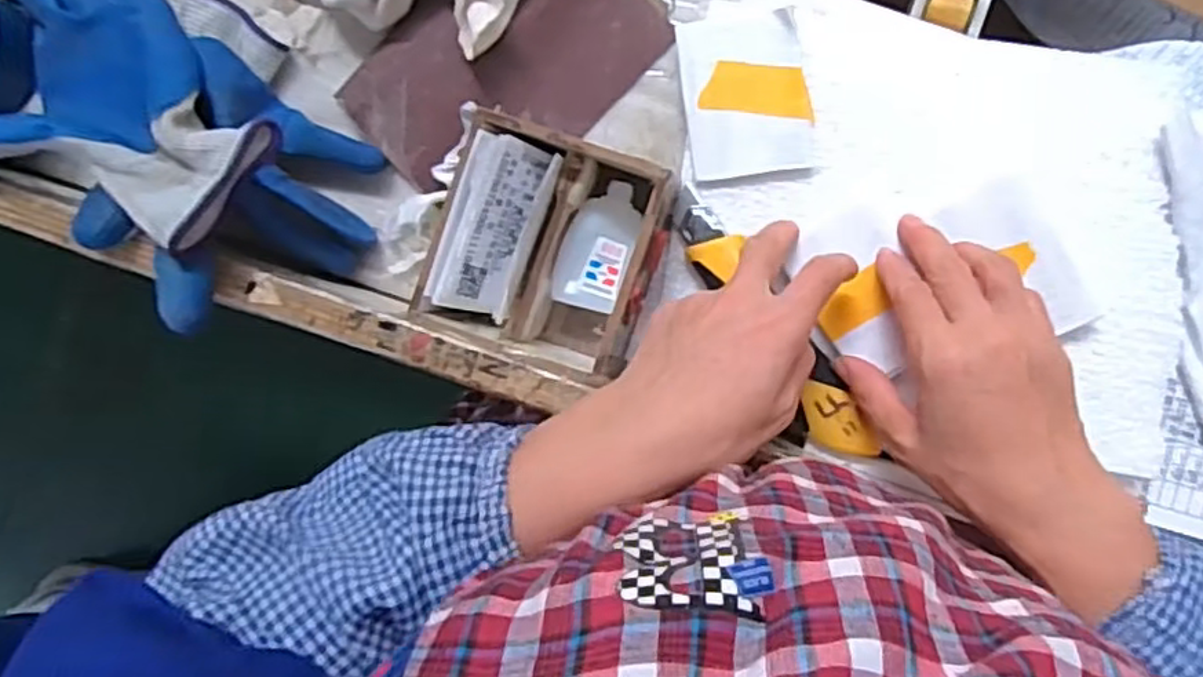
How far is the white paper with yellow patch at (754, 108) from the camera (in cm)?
44.3
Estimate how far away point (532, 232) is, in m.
0.398
